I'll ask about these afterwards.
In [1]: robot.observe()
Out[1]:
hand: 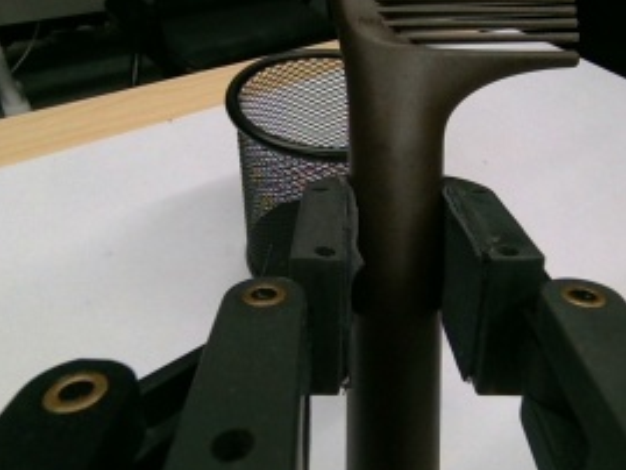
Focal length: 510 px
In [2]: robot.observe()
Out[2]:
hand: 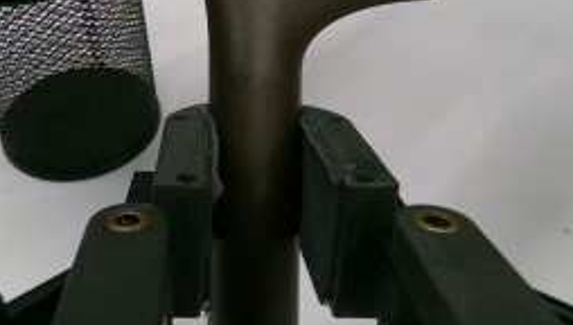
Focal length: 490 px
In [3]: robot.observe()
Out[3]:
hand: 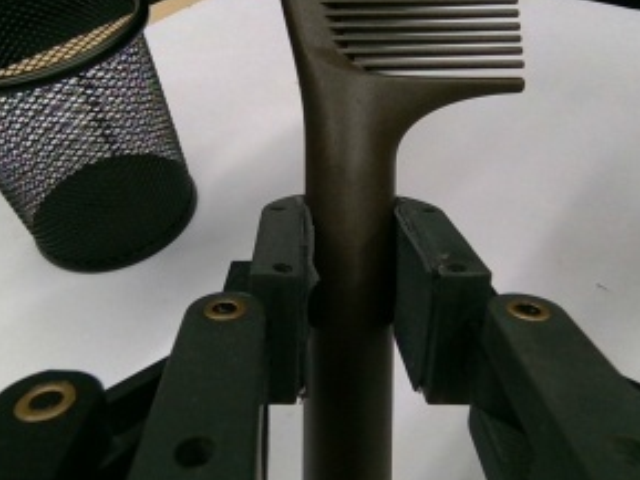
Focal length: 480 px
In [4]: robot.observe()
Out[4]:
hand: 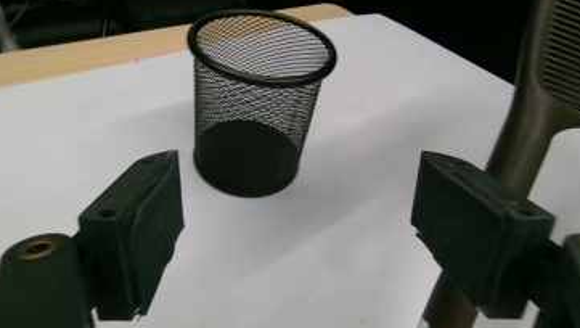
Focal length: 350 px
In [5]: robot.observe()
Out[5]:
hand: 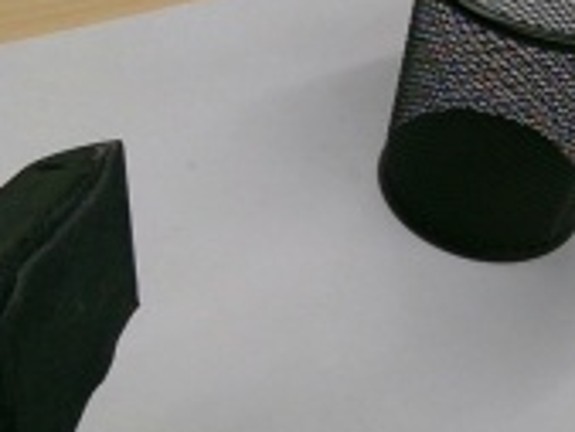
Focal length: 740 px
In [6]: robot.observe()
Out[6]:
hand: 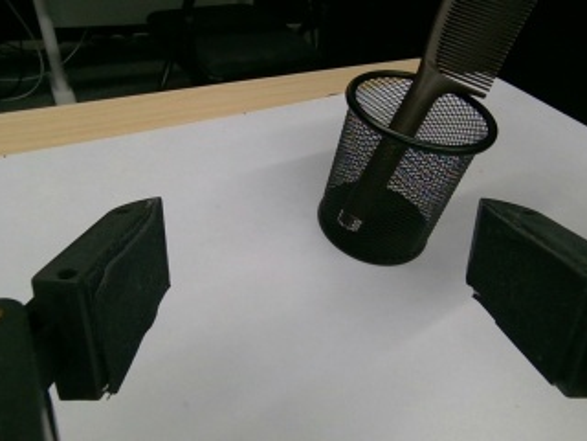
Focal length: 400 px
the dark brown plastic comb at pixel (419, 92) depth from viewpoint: 20 centimeters
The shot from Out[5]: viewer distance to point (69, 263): 9 centimeters
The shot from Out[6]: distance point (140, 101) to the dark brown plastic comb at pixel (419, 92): 31 centimeters
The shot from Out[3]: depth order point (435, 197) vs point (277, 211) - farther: point (435, 197)
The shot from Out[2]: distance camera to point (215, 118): 9 centimeters
